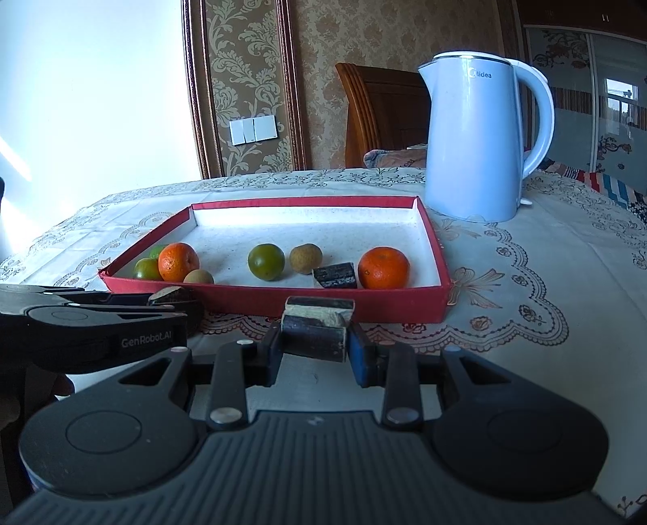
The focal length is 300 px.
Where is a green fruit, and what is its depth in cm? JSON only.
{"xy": [266, 259], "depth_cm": 26.3}
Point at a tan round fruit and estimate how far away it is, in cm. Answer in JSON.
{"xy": [306, 257], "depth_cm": 26.7}
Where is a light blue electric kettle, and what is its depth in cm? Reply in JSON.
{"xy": [477, 168], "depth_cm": 34.2}
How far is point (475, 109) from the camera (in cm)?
31.3
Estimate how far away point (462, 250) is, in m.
0.293
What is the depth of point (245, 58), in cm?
88.5
